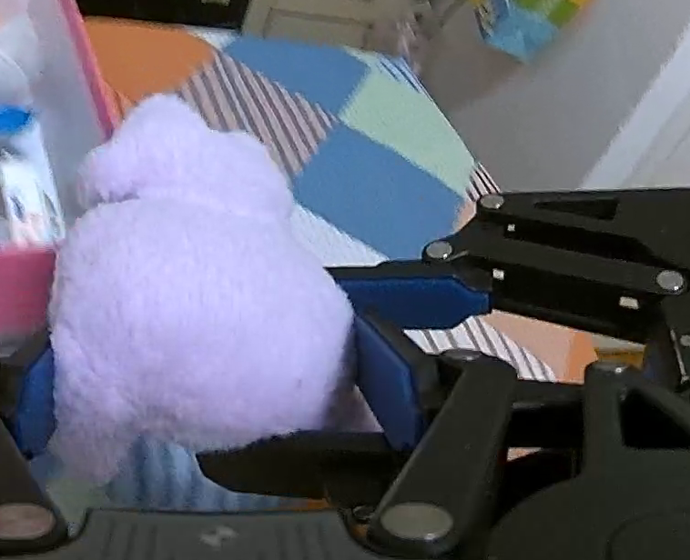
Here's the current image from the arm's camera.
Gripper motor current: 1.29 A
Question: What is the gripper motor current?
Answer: 1.29 A

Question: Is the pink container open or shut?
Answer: The pink container is open, with items visible inside.

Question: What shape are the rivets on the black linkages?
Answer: The rivets are round.

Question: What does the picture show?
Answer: A black gripper with blue pads holds a fluffy pale purple plush toy above a patchwork cover, next to a pink container.

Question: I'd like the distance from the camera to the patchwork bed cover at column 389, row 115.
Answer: about 586 mm

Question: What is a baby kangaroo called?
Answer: A joey

